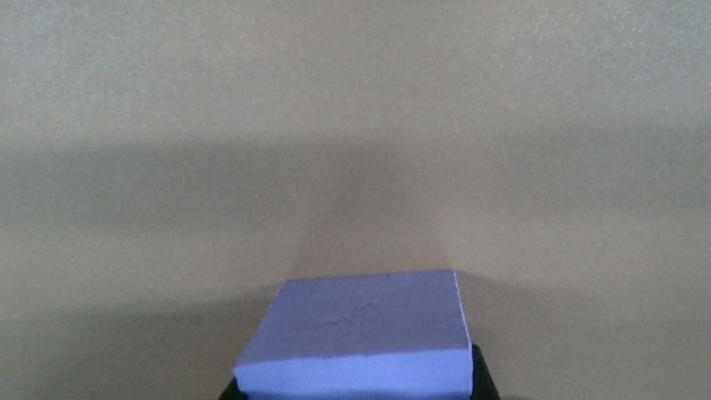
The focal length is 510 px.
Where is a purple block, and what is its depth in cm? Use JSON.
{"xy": [354, 370], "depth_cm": 11.9}
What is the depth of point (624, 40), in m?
0.163
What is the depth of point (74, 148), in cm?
17.4
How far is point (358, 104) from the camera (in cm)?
16.9
